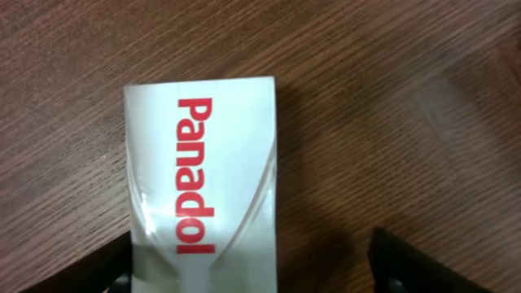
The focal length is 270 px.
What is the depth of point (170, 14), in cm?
11.3
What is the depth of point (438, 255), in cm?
10.3
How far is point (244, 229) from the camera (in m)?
0.08
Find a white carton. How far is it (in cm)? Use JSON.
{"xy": [201, 133], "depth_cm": 7.9}
